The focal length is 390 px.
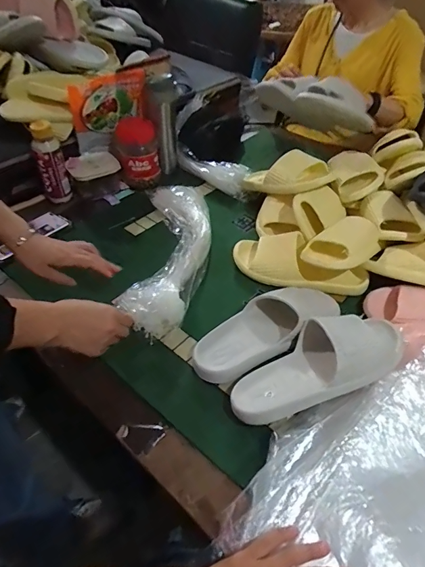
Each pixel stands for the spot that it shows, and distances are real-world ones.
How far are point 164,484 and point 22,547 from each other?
45.3 cm

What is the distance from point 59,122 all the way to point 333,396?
2.506ft

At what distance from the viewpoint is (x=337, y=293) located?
69.4 cm

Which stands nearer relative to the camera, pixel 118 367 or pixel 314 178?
pixel 118 367

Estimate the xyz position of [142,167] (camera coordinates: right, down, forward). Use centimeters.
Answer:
(-15.9, -26.5, 88.3)

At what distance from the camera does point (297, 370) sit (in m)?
0.547

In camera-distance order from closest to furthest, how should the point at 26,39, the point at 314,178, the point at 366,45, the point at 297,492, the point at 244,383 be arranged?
the point at 297,492 → the point at 244,383 → the point at 314,178 → the point at 26,39 → the point at 366,45

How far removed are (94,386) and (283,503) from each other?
0.326 m

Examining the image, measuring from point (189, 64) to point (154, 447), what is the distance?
0.941 m

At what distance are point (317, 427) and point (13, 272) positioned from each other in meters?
0.593

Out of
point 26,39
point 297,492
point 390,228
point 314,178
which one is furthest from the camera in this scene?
point 26,39

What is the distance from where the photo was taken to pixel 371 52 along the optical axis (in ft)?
3.357

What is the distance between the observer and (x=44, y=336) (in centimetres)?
47.1

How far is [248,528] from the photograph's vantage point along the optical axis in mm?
433

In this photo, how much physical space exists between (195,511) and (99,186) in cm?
68.0

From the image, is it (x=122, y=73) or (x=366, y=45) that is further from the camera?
(x=366, y=45)

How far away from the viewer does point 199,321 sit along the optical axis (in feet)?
2.306

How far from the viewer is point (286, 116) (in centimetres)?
120.1

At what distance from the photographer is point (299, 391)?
0.517 metres

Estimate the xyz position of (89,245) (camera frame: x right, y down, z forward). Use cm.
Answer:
(-19.9, -6.2, 63.5)

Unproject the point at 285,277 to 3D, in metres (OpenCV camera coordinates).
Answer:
(0.134, -0.011, 0.700)

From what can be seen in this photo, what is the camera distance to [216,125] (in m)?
1.019

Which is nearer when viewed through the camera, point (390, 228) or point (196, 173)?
point (390, 228)
